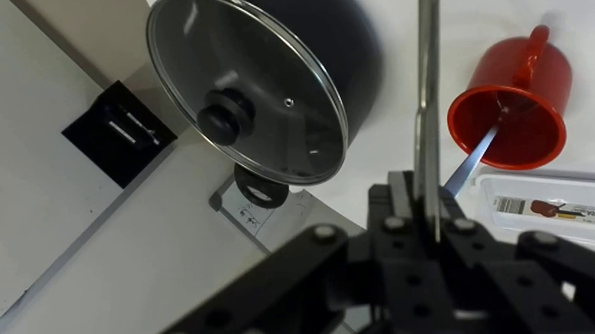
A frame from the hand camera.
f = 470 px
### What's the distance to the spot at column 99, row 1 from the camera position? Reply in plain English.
The spot at column 99, row 1 has a depth from the camera of 131.5 centimetres.

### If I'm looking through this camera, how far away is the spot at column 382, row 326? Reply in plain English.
In this image, the depth of the spot at column 382, row 326 is roughly 9.4 centimetres.

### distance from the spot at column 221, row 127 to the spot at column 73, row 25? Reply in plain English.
In the real scene, the spot at column 221, row 127 and the spot at column 73, row 25 are separated by 102.0 centimetres, point to point.

